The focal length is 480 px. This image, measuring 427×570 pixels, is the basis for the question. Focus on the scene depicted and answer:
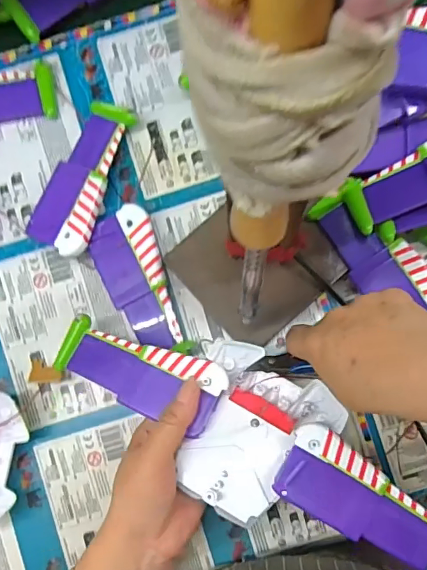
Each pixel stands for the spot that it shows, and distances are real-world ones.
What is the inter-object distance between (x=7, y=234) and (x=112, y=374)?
15.3 cm

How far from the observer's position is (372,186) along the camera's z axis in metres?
0.35

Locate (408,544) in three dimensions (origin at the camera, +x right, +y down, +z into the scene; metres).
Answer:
(0.121, 0.161, 0.271)

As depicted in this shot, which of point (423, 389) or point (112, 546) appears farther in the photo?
point (112, 546)

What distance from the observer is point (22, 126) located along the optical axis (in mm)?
422

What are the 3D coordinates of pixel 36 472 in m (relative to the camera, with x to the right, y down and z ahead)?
(-0.139, 0.148, 0.367)

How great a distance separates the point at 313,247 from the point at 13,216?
23.7 cm

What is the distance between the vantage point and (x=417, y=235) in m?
0.37

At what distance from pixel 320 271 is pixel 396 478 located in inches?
6.63

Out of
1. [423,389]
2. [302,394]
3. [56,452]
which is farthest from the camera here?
[56,452]

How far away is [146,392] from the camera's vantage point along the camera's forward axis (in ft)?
1.07

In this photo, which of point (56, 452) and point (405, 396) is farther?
point (56, 452)

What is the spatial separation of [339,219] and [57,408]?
10.21 inches

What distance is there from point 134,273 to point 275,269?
0.350 ft

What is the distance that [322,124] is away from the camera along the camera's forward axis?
0.13 meters

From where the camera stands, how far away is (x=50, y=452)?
1.211 ft

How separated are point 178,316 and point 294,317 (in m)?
0.09

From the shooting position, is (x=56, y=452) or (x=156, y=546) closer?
(x=156, y=546)

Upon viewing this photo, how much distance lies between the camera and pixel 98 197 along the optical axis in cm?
38.5

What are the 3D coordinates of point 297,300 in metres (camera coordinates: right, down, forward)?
(0.065, 0.014, 0.370)

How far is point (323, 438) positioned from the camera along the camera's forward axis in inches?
11.78

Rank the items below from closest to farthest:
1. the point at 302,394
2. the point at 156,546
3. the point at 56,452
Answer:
the point at 156,546, the point at 302,394, the point at 56,452

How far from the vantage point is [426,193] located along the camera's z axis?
33.3 cm
